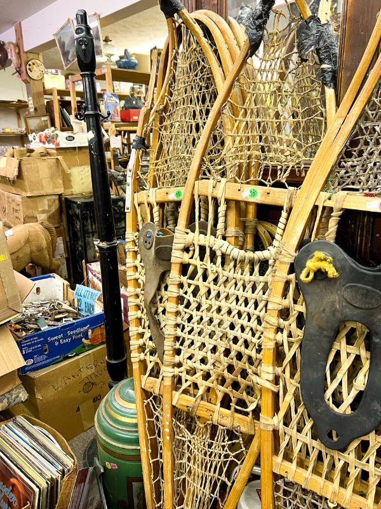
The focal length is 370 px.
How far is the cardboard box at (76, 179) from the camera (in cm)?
337.3
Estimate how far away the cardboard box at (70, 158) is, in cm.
336.7
